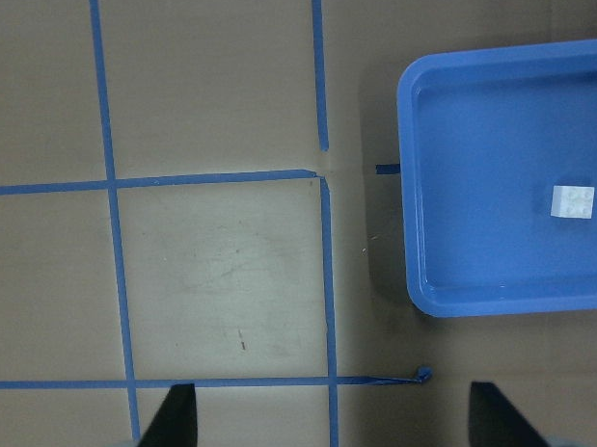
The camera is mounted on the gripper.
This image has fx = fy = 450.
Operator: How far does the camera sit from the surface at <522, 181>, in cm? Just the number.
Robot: 47.5
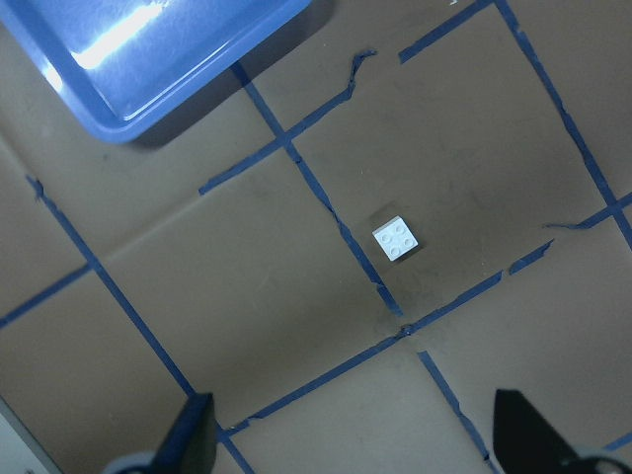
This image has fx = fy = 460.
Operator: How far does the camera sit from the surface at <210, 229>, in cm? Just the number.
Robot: 47.2
